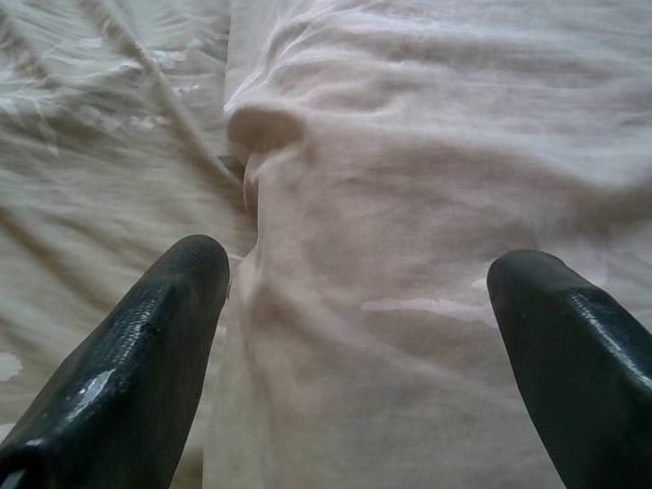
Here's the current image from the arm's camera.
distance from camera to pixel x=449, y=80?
199 mm
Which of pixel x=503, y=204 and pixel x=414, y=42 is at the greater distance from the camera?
pixel x=414, y=42
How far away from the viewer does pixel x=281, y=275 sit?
163 mm
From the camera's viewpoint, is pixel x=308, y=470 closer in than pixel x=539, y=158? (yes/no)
yes
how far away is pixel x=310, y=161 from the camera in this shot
175 mm
